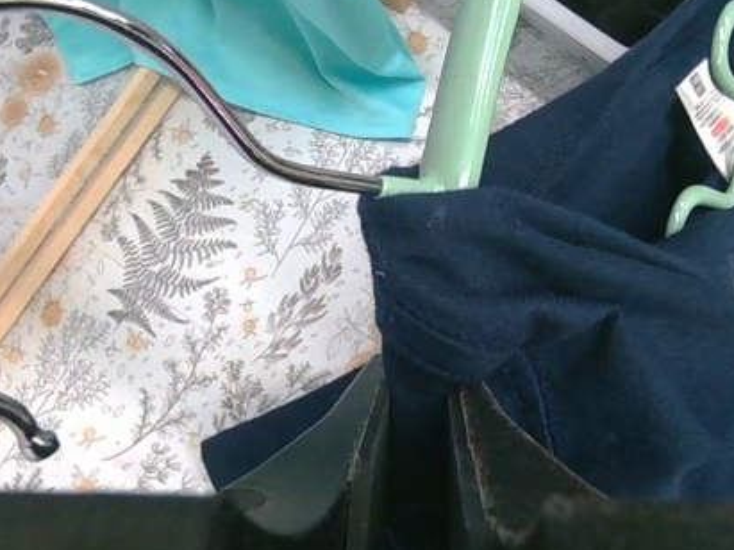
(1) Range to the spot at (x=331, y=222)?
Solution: 56.0 centimetres
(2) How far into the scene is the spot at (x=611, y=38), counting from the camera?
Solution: 44.8 centimetres
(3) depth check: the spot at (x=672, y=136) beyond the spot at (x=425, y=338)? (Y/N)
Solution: Y
